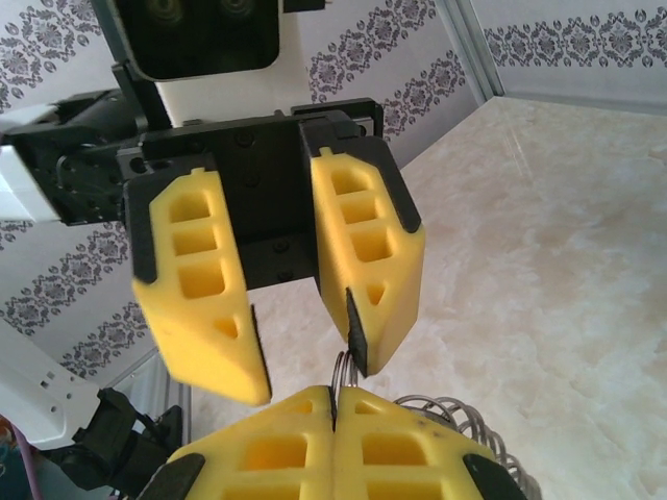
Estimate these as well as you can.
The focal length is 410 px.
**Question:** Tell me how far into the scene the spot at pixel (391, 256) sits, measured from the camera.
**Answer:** About 11.1 centimeters.

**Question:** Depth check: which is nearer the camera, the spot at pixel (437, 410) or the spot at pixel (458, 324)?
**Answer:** The spot at pixel (437, 410).

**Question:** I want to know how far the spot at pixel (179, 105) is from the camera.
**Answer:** About 13.6 centimeters.

